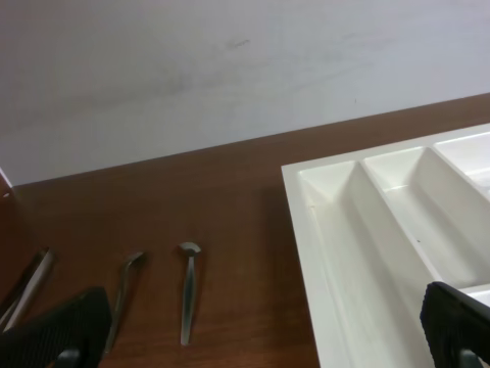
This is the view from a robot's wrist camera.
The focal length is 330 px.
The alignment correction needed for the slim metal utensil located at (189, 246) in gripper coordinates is 94 mm to the left and 166 mm down.
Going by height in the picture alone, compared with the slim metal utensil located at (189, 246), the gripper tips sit lower.
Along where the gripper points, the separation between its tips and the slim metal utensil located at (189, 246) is 249 mm.
